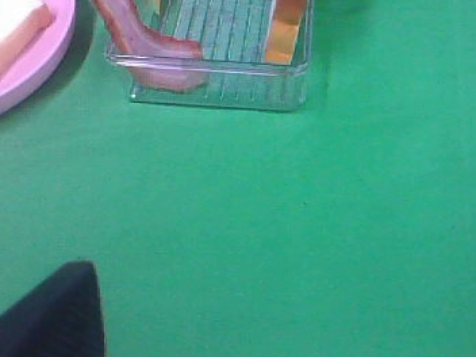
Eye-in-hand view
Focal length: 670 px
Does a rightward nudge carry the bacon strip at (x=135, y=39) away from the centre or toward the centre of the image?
Toward the centre.
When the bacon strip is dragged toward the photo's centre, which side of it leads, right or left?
Right.
